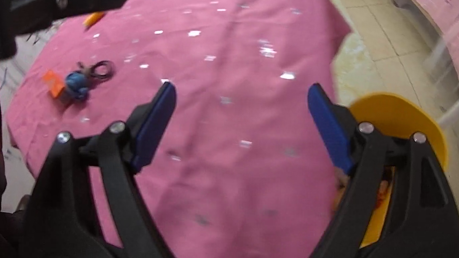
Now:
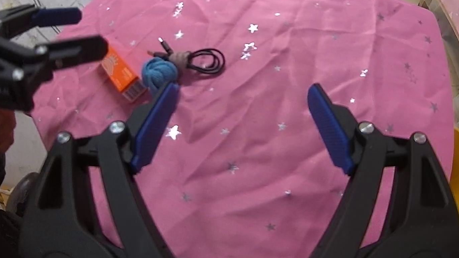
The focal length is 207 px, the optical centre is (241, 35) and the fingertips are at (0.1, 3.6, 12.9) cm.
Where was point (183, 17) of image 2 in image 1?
[98, 44]
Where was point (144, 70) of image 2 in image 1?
[65, 81]
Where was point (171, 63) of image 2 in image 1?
[81, 74]
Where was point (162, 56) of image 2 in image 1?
[78, 71]
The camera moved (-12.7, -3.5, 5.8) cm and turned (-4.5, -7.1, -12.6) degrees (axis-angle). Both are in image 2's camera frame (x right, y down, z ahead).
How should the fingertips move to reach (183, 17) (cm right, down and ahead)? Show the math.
Same point in image 1: (98, 44)
Lens distortion: too large to triangulate
Estimated depth ~ 25.2 cm
Right of the camera ~ -7.3 cm
Down from the camera ~ -2.2 cm
From the fingertips = (right, down, depth) - fingertips = (-7.3, -2.2, 25.2) - (0.1, 3.6, 12.9) = (-7.4, -5.8, 12.3) cm
Between the fingers? no
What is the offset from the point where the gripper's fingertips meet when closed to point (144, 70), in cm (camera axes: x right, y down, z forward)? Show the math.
Same point in image 1: (65, 81)
Lens distortion: large, but it mostly cancels out here
With the camera's turn undone = (65, 81) rotated by (4.5, 7.1, 12.6) degrees = (103, 28)
Disparity in y = 28 - 70 = -42 px
Pixels from centre = 28 - 35 = -7 px
Depth = (focal length * move down - pixels from centre * move ahead) / disparity = (207 * (-3.5) - (-7) * 5.8) / (-42) = (-724.5 - (-40.6)) / (-42) = -683.9 / (-42) = 16.3 cm
Right of the camera ~ -8.4 cm
Down from the camera ~ 3.1 cm
From the fingertips = (right, down, depth) - fingertips = (-8.4, 3.1, 16.3) - (0.1, 3.6, 12.9) = (-8.5, -0.5, 3.4) cm
Between the fingers? no
